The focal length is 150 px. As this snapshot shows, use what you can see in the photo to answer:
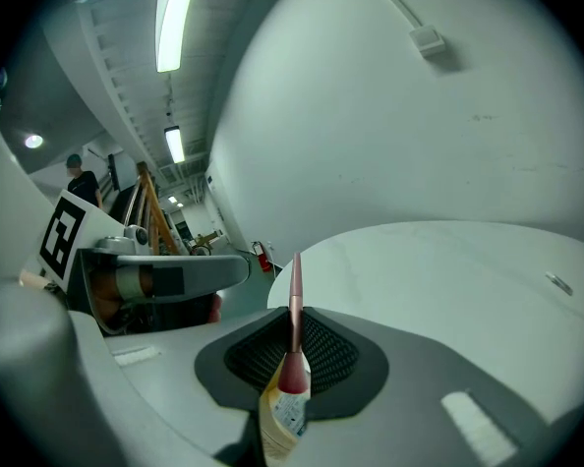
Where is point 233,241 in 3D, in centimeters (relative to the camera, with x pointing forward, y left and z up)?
(372.8, 152.6, -20.2)

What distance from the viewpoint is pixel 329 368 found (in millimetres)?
65

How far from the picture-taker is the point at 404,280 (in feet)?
0.796

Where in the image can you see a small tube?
(291,368)

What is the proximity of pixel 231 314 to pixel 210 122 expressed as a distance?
108.08 inches

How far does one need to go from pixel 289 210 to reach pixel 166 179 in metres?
4.075

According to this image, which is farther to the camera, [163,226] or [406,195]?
[163,226]

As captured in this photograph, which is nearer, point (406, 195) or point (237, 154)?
point (406, 195)

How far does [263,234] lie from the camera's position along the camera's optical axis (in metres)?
1.809

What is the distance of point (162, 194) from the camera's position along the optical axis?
12.264 feet

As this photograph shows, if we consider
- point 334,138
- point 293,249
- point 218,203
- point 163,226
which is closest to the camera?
point 334,138

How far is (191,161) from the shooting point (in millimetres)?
2944

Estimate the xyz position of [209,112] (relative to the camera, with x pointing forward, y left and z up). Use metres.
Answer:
(1.747, 1.265, 1.857)

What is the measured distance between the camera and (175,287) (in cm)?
8.5

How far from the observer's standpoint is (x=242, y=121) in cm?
114.5

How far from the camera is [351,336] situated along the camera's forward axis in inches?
2.43

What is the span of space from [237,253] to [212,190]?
1601mm

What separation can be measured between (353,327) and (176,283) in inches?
4.61
